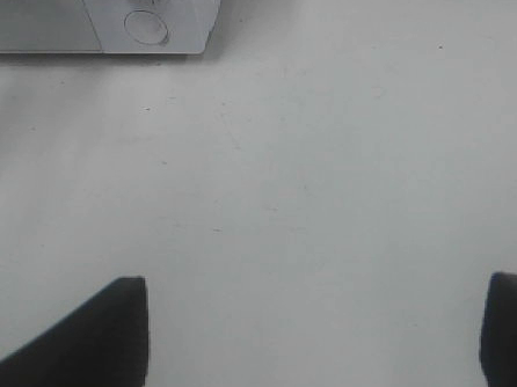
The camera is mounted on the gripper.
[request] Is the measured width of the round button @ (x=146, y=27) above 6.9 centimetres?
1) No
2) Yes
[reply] 1
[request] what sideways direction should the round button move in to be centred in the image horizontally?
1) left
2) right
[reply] 2
